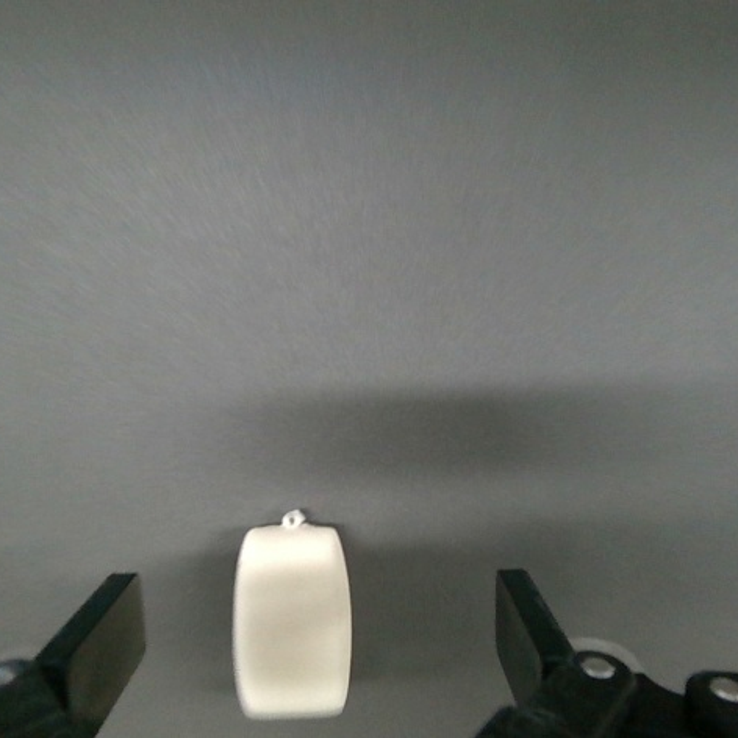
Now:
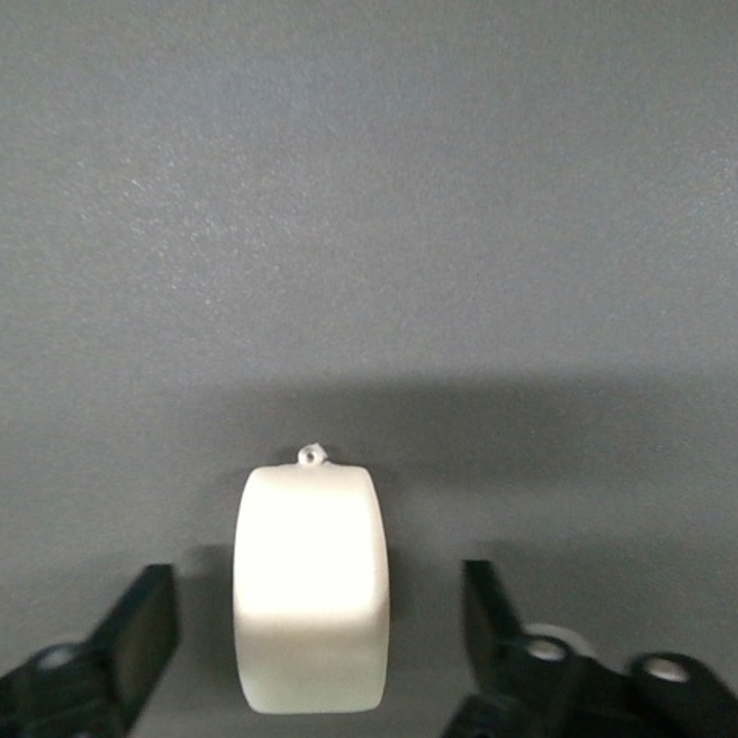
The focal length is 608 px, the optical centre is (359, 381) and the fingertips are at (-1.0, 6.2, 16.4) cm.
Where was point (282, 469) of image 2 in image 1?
[270, 530]
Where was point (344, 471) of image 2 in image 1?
[318, 531]
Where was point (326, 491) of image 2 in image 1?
[304, 546]
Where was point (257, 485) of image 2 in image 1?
[250, 543]
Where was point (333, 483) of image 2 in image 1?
[310, 541]
